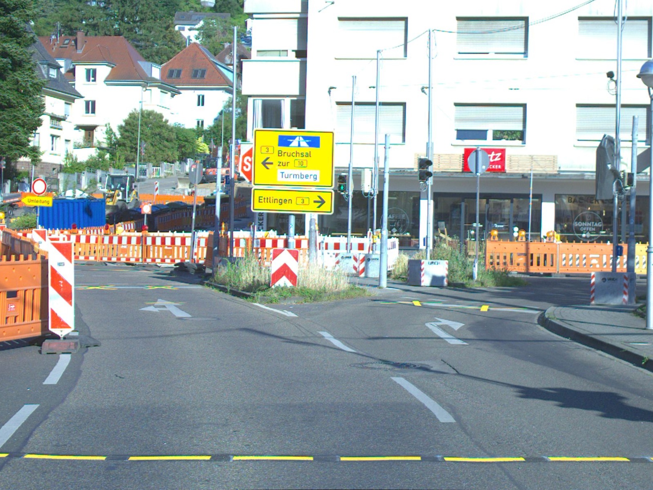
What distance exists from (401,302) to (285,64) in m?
25.2

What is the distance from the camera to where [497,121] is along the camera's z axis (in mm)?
48761

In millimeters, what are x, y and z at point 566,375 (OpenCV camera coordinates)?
(2474, 1332, 14379)

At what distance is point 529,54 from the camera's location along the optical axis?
159ft

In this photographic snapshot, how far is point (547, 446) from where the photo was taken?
31.8 feet

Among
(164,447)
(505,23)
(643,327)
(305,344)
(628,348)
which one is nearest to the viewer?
(164,447)

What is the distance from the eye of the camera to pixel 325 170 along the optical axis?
29.1 metres

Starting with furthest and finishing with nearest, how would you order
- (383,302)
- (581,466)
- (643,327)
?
(383,302) > (643,327) > (581,466)

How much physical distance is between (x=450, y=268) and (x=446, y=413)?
21.6 metres

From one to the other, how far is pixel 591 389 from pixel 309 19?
128ft

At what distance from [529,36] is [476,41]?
1842 millimetres

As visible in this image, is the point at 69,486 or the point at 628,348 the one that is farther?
the point at 628,348

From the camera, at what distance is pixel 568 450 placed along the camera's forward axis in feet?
31.0

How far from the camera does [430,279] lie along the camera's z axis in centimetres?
3266

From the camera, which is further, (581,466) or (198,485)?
(581,466)

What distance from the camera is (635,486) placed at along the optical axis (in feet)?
27.2

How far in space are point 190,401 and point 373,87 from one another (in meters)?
38.3

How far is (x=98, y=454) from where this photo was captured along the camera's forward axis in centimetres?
922

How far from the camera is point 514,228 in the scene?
5261cm

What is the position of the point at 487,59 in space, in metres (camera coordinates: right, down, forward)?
(5.61, -6.42, 48.62)

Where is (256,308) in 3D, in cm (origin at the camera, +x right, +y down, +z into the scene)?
(-123, 110, 2445)

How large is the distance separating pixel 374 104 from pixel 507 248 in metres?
9.66

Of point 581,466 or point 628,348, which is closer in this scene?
point 581,466
